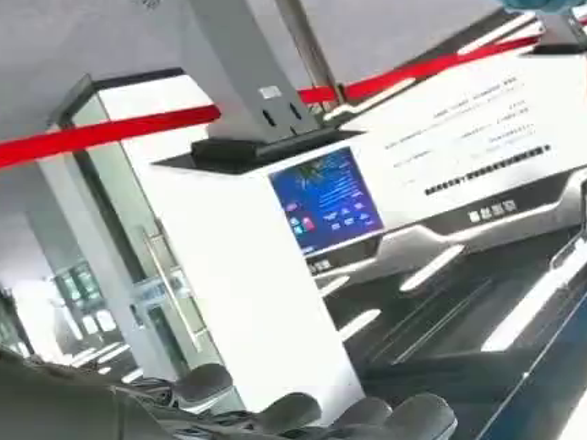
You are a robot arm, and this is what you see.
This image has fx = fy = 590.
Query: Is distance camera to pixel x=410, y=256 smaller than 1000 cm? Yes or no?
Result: Yes.
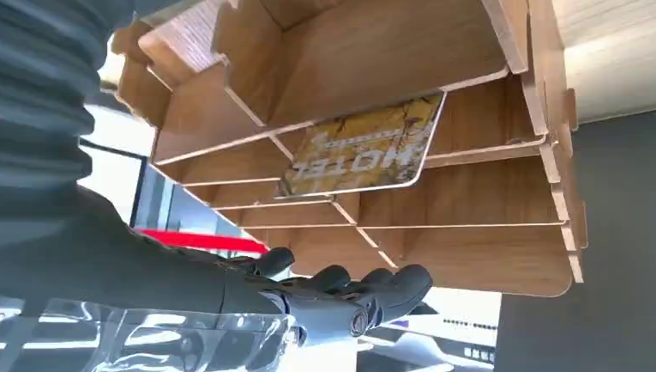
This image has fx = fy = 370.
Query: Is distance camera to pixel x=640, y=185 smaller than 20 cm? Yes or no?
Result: No.
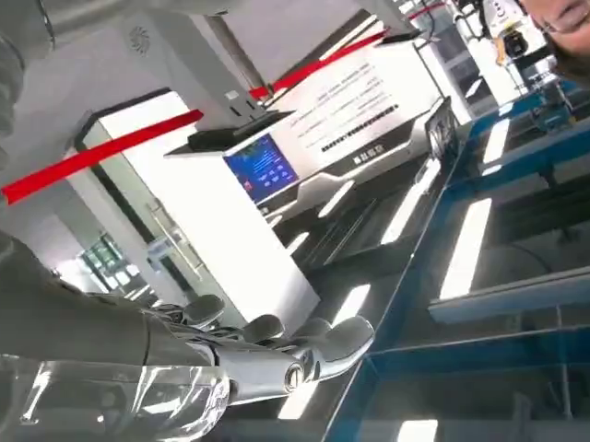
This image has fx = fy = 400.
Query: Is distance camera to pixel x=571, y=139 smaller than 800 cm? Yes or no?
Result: Yes.
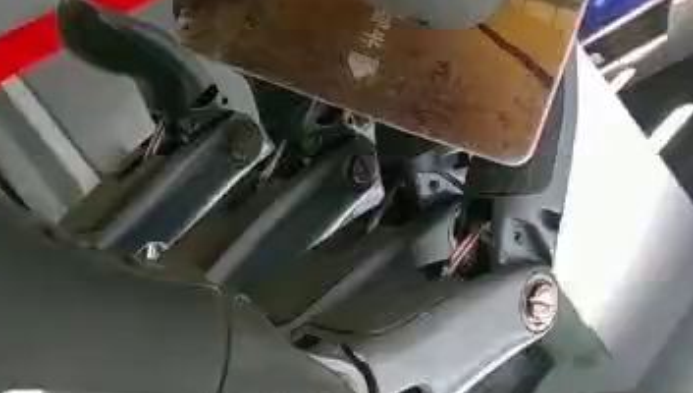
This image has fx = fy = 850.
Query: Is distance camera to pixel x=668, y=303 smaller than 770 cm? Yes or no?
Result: Yes.
